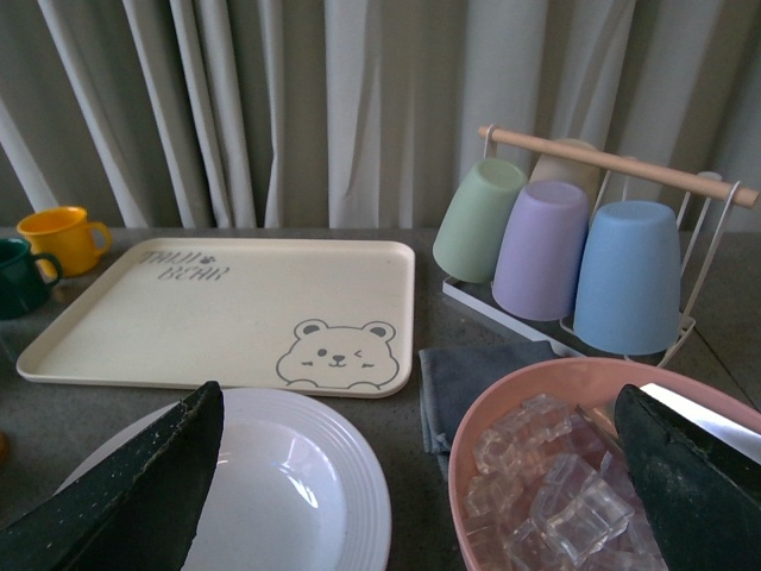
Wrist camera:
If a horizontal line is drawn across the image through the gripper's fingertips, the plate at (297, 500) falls below it.
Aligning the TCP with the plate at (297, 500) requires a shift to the left.
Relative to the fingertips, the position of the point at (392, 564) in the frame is lower.
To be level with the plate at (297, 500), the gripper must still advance 13.3 centimeters.
